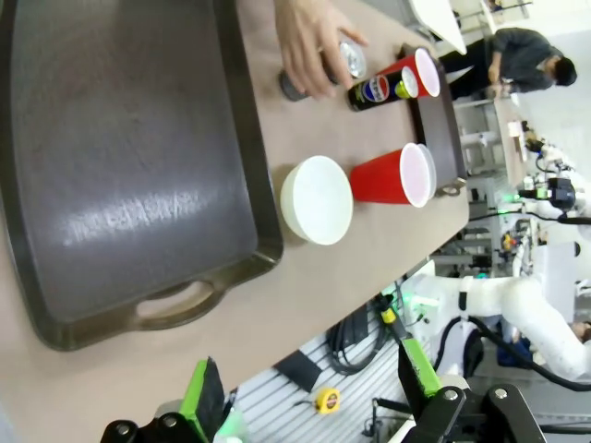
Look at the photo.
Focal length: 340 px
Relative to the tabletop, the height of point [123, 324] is 1.9 centimeters.
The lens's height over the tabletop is 31.7 centimeters.
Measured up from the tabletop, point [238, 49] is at 2.0 centimeters.
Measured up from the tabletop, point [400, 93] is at 10.2 centimeters.
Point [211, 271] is 0.0 centimeters above the tabletop.
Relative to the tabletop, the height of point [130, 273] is 0.0 centimeters.
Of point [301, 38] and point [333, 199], point [301, 38] is higher.
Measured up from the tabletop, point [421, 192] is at 10.2 centimeters.
